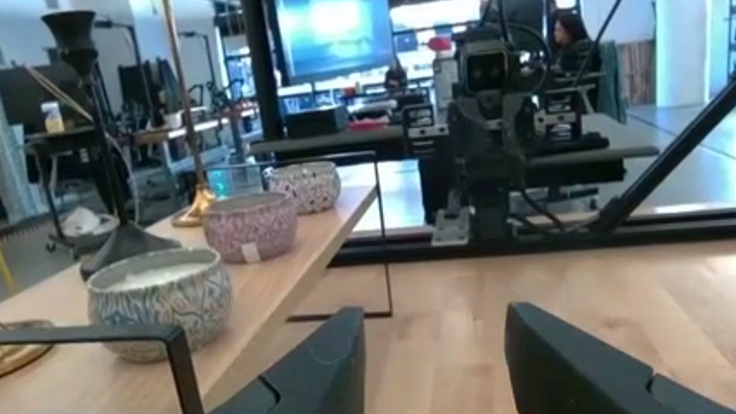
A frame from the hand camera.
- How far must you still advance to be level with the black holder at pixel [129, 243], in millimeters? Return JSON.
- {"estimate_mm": 261}
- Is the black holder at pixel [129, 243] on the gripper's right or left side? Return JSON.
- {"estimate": "left"}
